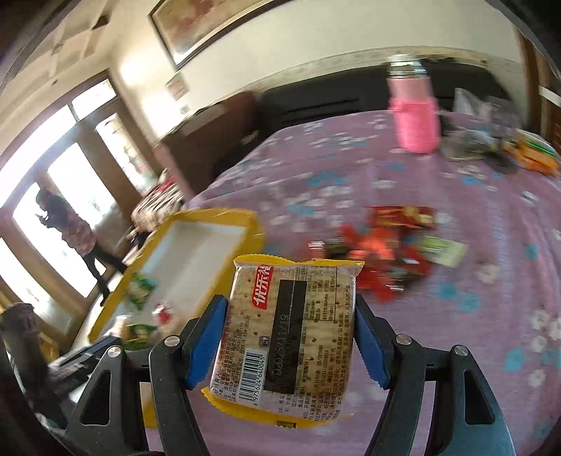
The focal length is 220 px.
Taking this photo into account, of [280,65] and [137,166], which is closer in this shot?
[280,65]

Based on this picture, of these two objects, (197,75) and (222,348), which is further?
(197,75)

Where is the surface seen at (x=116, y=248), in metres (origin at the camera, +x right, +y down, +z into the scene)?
(-2.405, 0.103, 2.371)

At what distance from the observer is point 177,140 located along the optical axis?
113.2 centimetres

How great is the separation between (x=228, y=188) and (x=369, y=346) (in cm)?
43.6

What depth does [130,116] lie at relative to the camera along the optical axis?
2222 mm

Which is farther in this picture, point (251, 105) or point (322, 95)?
point (251, 105)

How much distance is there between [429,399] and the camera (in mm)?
108

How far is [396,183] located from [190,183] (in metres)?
1.344

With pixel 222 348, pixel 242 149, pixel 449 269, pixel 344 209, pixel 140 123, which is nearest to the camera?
pixel 222 348

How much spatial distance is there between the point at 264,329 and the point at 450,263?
199 millimetres

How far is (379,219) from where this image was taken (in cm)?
25.1

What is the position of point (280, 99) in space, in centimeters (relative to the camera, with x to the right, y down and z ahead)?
(-4.4, -107.7, 137.8)

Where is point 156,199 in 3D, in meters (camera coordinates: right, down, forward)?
(-1.438, -0.472, 2.057)

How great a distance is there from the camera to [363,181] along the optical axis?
31.2 centimetres

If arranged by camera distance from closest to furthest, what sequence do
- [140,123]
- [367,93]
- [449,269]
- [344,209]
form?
[449,269] < [344,209] < [367,93] < [140,123]

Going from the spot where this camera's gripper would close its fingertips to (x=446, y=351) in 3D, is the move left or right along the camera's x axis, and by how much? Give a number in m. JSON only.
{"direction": "right", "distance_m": 0.067}

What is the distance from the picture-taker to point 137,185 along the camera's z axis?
2600mm

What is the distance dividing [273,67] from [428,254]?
1873mm

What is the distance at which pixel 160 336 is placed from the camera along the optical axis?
9.34 inches

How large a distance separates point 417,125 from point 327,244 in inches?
10.83

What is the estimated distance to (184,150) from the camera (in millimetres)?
1198

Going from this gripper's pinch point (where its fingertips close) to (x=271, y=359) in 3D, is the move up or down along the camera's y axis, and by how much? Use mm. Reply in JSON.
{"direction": "down", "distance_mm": 20}

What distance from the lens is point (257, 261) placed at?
12.0 centimetres

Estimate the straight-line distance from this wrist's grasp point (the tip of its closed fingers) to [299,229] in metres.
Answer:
0.180

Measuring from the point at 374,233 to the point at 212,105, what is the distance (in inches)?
64.69

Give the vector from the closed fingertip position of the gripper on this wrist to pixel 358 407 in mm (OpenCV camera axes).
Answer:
(57, 97, 0)
